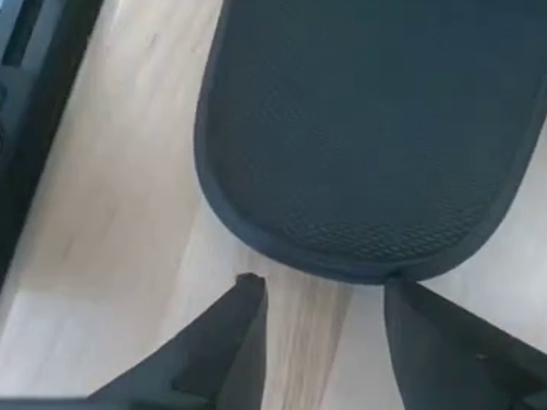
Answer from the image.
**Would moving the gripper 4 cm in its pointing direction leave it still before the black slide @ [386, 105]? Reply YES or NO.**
NO

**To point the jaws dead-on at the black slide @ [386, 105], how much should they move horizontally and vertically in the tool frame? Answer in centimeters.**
Right 1.3 cm, up 4.2 cm

